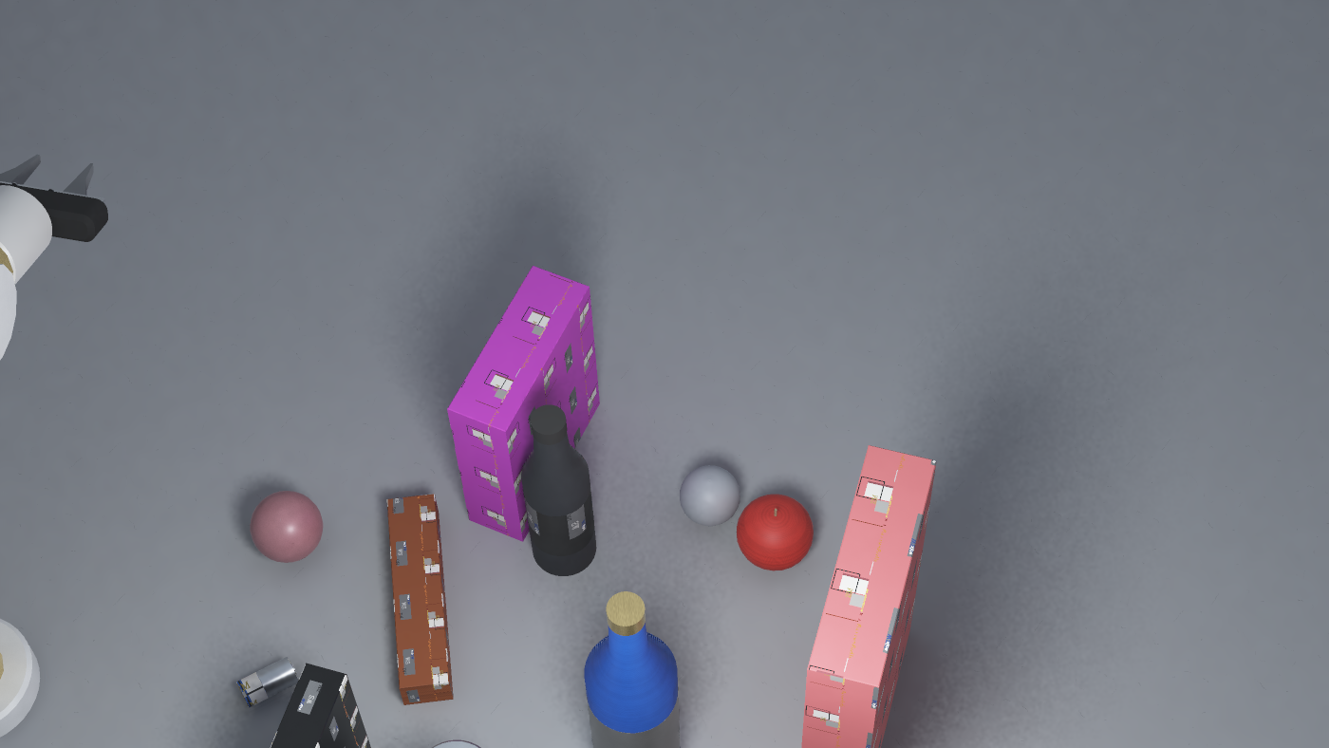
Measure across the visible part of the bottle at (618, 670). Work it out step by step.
Actual size ≈ 7.4 cm
Edges: (584, 672), (676, 668)
Apparent size = sqrt((676 - 584)^2 + (672 - 668)^2) = 92 px
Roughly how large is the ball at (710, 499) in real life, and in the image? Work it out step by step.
Actual size ≈ 5.5 cm
Edges: (710, 465), (710, 525)
Apparent size = 525 - 465 = 60 px
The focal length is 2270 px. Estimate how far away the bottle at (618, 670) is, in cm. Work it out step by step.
Distance = focal length * actual size / apparent size = 2270 * 7.4 / 92 = 182.6 cm
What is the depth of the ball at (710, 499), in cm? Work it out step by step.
Distance = focal length * actual size / apparent size = 2270 * 5.5 / 60 = 208.1 cm
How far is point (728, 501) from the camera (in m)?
2.093
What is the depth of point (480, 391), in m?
1.977
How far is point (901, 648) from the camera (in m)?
1.962
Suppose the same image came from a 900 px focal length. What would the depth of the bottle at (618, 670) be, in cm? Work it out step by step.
Distance = focal length * actual size / apparent size = 900 * 7.4 / 92 = 72.4 cm
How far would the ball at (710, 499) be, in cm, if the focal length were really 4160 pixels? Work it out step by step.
Distance = focal length * actual size / apparent size = 4160 * 5.5 / 60 = 381.3 cm
